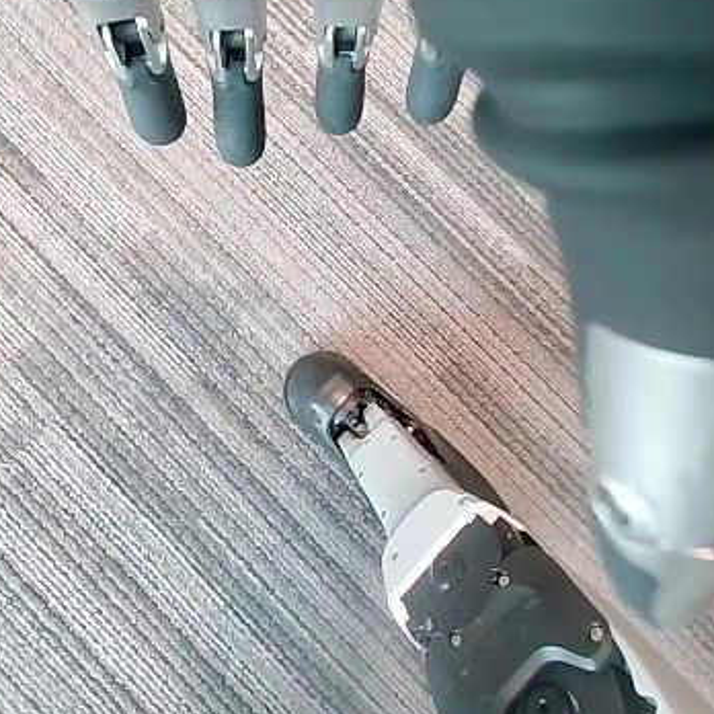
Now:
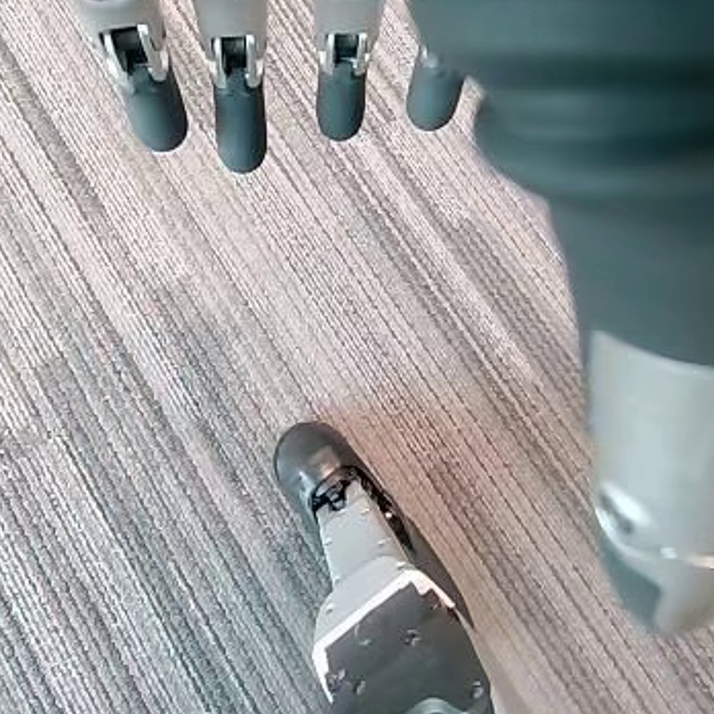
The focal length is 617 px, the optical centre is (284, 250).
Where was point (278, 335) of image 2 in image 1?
[261, 273]
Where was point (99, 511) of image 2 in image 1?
[115, 487]
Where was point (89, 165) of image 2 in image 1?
[16, 132]
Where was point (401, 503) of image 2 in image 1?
[419, 413]
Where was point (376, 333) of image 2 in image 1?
[362, 249]
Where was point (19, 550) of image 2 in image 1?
[41, 544]
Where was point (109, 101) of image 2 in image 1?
[22, 59]
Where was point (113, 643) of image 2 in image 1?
[160, 609]
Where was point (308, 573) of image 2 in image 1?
[341, 499]
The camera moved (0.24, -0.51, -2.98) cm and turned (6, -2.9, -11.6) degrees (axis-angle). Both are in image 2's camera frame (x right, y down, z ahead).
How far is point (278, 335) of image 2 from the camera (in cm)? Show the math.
Match in image 1: (261, 273)
Lens distortion: small
Without the rotation = (261, 273) rotated by (-6, 2.9, 11.6) degrees = (281, 336)
Parallax in x = 281 - 278 = 3 px, too small to triangulate
Estimated depth: about 47.7 cm
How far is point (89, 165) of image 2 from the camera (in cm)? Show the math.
Match in image 1: (16, 132)
Lens distortion: small
Without the rotation = (16, 132) rotated by (-6, 2.9, 11.6) degrees = (78, 153)
Parallax in y = 153 - 165 = -12 px
Pixels from centre = 153 - 250 = -97 px
Depth = (focal length * move down - pixels from centre * move ahead) / parallax = (617 * (-0.51) - (-97) * (-2.98)) / (-12) = (-314.67 - 289.06) / (-12) = -603.73 / (-12) = 50.3 cm
